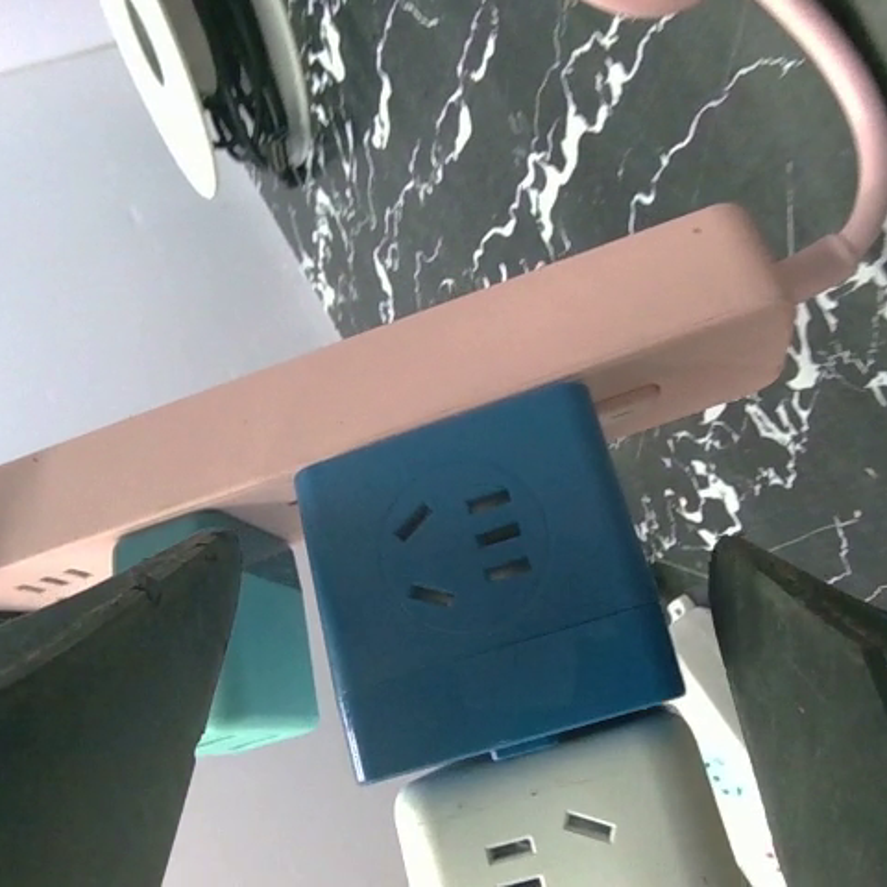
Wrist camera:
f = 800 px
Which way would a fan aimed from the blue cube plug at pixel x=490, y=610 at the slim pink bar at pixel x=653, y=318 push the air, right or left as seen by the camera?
right
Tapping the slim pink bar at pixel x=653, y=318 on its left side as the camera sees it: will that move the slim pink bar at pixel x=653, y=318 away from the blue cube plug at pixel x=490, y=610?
yes
